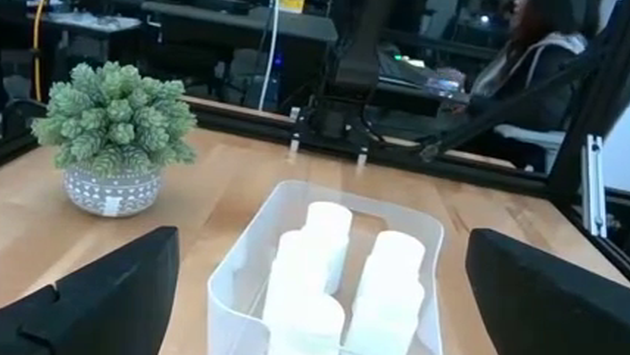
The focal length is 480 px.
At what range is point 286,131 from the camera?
791 millimetres

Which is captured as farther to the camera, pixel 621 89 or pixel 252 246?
pixel 621 89

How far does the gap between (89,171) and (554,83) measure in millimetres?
632

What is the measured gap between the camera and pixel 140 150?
406 millimetres

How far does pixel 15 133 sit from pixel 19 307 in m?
0.647

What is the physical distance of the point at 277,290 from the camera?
0.284 metres

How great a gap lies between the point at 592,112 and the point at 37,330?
0.789 metres

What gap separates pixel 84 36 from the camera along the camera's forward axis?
1.764m

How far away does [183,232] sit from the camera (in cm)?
45.6

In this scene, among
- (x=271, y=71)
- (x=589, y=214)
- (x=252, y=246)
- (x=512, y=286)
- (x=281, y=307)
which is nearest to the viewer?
(x=512, y=286)

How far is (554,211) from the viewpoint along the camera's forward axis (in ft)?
2.423

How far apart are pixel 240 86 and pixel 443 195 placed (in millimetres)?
676

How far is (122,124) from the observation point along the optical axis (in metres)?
0.396

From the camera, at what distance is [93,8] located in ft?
6.906

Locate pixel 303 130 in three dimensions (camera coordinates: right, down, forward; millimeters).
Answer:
(-20, -76, 772)

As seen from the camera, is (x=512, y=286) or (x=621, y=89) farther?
(x=621, y=89)

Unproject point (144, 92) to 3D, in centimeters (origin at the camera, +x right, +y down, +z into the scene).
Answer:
(-15.9, -8.0, 42.8)

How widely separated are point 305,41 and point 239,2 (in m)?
0.270

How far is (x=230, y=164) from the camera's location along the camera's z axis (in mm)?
647

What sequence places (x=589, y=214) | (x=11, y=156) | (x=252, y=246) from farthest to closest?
1. (x=589, y=214)
2. (x=11, y=156)
3. (x=252, y=246)

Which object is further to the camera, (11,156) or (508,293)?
(11,156)

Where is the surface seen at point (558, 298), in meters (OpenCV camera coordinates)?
(0.037, 0.019, 0.078)

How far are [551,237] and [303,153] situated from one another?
354 mm
